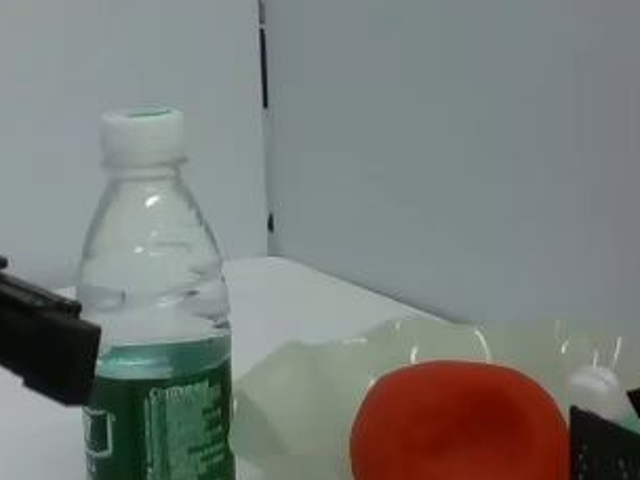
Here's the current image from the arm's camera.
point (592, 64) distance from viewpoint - 69 cm
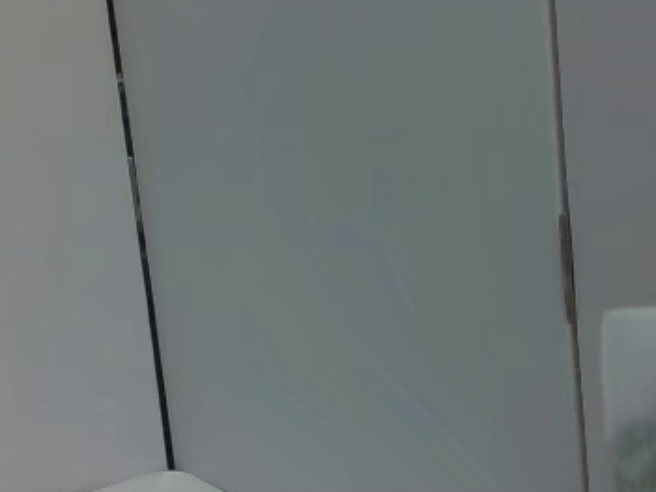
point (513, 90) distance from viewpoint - 48 cm
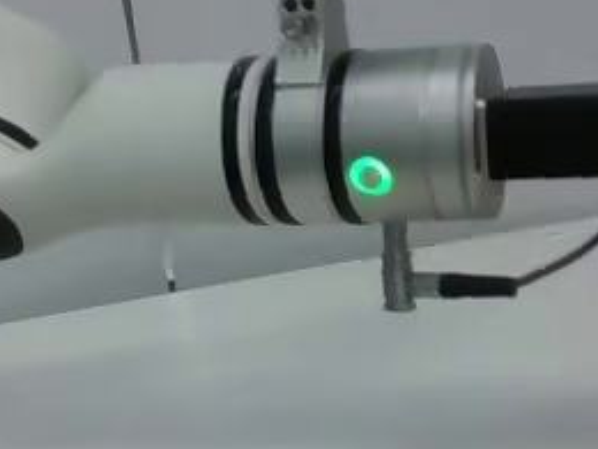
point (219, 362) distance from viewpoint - 72 cm
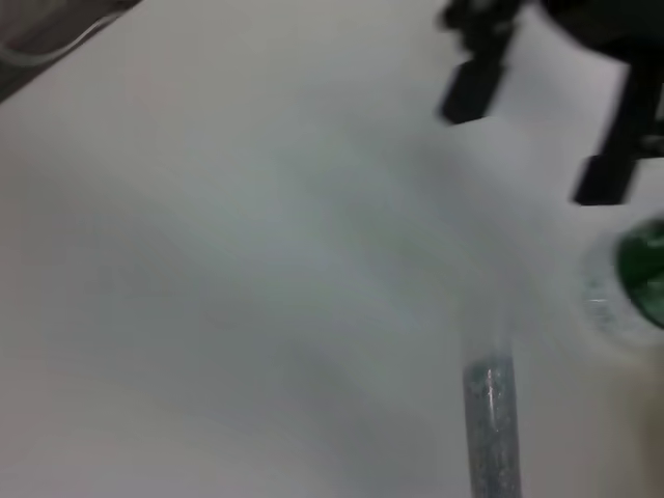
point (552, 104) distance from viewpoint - 38 cm
